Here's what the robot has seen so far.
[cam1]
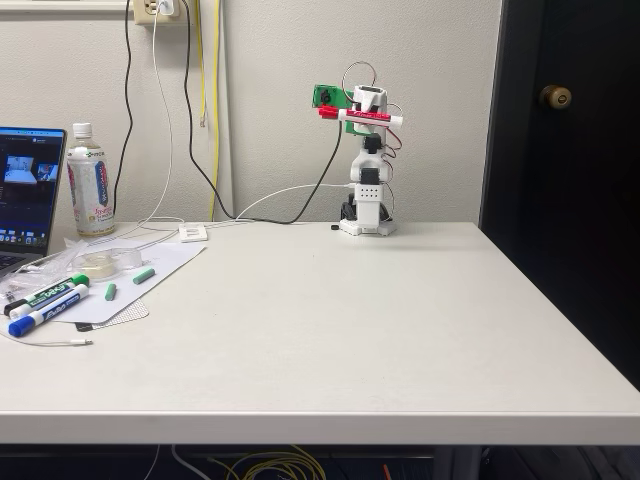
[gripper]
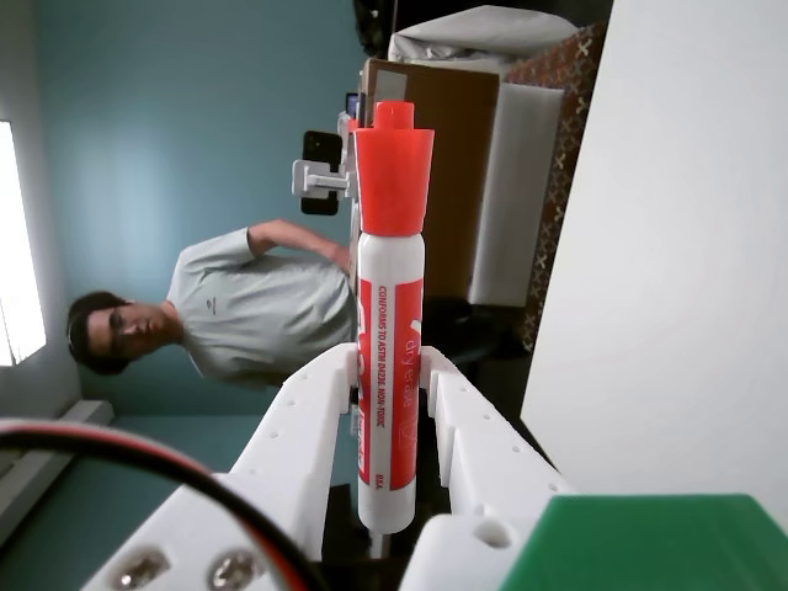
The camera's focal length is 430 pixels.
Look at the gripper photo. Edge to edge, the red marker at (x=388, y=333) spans 2.1 centimeters.
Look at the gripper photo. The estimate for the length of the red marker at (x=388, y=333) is 15.1 centimeters.
